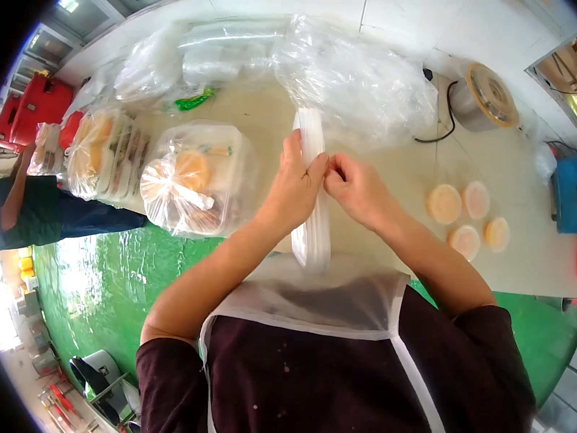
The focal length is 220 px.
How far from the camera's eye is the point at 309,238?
0.26m

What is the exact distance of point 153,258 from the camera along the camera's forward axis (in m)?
1.50

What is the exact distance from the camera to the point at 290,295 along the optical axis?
20.9cm

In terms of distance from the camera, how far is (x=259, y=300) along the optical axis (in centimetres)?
19.6

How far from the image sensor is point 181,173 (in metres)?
0.39

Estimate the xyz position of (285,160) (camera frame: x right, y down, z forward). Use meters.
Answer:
(-0.004, -0.065, 0.249)

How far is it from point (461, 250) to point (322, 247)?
1.291 feet

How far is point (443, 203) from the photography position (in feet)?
1.36

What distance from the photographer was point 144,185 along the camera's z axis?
418 millimetres

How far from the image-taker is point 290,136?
26.1 cm

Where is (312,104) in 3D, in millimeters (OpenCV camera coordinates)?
(40, -207, 371)

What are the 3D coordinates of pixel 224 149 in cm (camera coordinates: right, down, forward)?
(-13.0, -13.4, 41.7)

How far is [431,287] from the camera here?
23.4 cm
